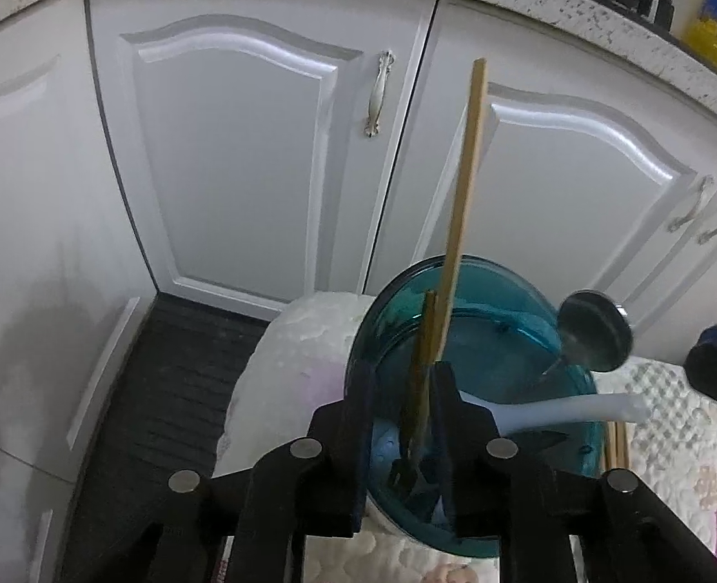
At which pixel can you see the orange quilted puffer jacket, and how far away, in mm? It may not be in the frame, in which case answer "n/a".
n/a
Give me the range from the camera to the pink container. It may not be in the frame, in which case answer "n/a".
n/a
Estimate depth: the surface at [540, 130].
Close to 389 mm.
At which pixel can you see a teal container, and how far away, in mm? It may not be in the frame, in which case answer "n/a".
[559, 388], 171 mm
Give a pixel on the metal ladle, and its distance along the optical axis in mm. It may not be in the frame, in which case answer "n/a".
[595, 327], 145 mm
